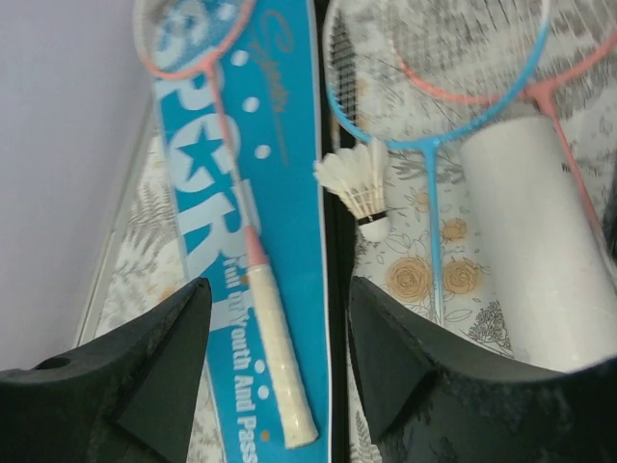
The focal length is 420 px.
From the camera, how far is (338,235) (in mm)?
392

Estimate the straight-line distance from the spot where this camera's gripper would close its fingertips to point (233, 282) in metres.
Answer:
0.294

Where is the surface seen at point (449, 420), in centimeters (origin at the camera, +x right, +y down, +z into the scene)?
(2.1, 2.8, 6.3)

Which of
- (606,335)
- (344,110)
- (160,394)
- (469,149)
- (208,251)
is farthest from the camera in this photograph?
(208,251)

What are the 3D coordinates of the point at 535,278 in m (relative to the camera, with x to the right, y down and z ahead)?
(0.142, 0.029, 0.269)

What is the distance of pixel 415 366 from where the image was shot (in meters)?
0.079

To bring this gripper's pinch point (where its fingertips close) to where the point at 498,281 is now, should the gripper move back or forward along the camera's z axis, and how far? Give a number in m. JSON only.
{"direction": "forward", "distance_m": 0.148}

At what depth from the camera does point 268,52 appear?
18.31 inches

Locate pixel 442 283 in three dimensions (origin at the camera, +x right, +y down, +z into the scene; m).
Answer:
(0.110, 0.043, 0.351)

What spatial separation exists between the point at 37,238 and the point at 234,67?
1.169 ft

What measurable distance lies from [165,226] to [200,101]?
0.159m

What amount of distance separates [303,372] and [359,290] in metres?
0.267

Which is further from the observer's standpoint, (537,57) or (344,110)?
(344,110)

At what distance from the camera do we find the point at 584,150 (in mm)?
324

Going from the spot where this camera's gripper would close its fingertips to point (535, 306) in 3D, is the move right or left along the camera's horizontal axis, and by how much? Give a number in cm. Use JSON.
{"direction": "right", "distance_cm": 15.2}

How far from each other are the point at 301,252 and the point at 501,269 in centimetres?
17.7

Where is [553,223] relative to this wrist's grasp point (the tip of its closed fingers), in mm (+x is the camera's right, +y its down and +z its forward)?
(164, -25, 122)

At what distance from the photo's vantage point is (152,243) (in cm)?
51.4

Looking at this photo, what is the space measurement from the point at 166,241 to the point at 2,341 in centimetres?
28.1

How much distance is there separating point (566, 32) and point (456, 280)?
21.6 centimetres

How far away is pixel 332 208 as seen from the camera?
1.294 feet

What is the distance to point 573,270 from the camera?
0.859ft

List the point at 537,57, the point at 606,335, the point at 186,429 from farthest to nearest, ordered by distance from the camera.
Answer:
the point at 537,57
the point at 606,335
the point at 186,429

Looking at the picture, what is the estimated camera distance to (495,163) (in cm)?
29.4

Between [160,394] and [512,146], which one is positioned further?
[512,146]

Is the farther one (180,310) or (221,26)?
(221,26)

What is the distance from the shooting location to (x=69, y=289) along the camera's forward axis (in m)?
0.605
